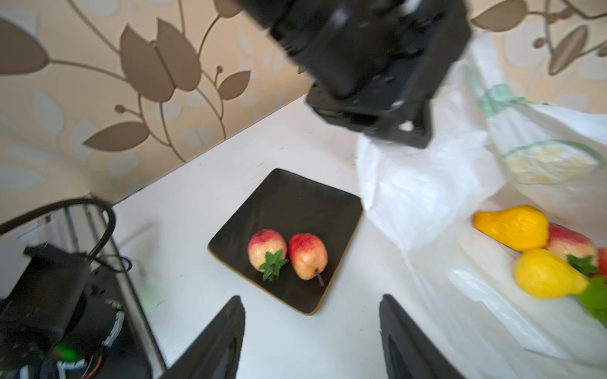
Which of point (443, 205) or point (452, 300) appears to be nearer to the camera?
point (443, 205)

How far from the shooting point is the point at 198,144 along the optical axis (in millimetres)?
615

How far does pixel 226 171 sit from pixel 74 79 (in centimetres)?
29.5

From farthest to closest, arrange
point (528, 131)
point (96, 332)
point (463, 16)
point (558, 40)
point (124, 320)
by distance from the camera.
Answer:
point (558, 40) → point (124, 320) → point (96, 332) → point (528, 131) → point (463, 16)

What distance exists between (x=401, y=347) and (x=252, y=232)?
32.7cm

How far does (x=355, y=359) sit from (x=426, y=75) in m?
0.291

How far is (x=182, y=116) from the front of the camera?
552mm

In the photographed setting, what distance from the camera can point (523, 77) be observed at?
0.426 m

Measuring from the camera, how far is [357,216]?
364 millimetres

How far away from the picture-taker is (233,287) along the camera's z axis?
334 mm

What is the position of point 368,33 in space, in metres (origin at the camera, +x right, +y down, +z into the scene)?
(0.034, -0.076, 0.110)

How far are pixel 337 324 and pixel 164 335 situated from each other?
0.769 ft

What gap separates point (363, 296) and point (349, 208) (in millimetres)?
132

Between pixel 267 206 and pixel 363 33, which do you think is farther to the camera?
pixel 267 206

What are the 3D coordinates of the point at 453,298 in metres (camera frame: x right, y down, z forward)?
(0.204, 0.138, 0.291)

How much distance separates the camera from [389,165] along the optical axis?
7.27 inches

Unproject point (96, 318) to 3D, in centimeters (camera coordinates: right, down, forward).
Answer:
(-25.1, 14.6, 27.7)

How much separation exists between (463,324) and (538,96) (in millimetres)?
470

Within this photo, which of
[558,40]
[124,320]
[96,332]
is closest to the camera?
[96,332]

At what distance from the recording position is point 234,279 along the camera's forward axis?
34.2 centimetres

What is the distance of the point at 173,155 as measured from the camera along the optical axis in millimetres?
581

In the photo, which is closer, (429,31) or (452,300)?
(429,31)

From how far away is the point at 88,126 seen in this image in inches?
17.32
